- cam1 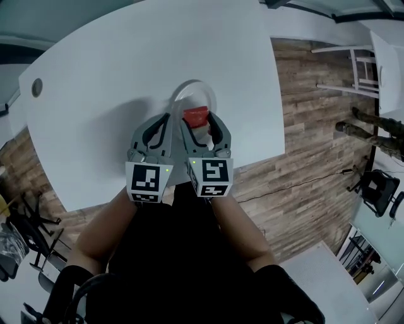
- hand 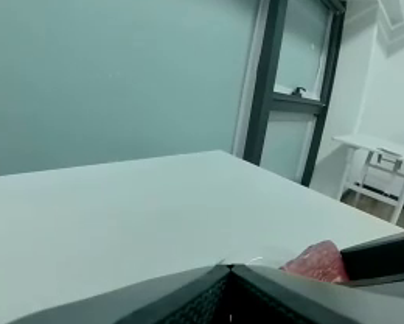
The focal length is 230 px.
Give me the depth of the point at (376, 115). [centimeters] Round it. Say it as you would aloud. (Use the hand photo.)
two hundred fifteen centimetres

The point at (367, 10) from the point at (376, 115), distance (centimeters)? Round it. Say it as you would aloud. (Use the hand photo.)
one hundred twenty-six centimetres

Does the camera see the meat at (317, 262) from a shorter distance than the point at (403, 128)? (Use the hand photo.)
yes

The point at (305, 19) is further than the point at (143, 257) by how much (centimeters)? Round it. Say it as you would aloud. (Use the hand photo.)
one hundred five centimetres

